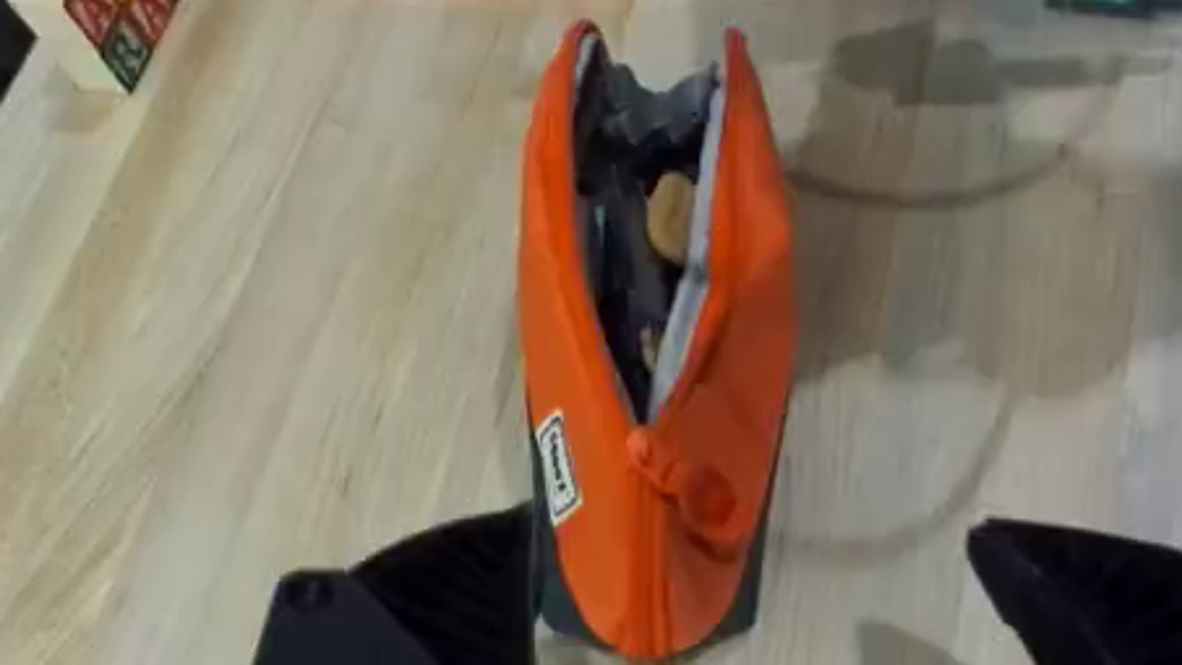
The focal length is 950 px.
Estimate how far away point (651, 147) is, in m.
0.379
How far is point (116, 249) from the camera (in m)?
0.458
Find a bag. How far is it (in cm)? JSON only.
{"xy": [653, 236], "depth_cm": 36.6}
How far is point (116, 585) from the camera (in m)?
0.394
